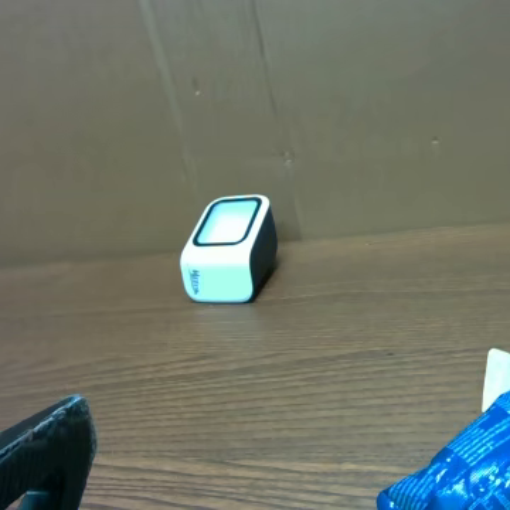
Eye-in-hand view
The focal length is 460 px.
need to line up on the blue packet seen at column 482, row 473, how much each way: Right: 0.089 metres, down: 0.137 metres
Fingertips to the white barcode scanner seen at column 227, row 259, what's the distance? 0.430 metres
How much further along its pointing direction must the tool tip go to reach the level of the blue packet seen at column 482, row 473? 0.101 metres
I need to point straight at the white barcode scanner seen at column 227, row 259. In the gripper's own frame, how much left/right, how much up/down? Left: 0.099 metres, down: 0.149 metres
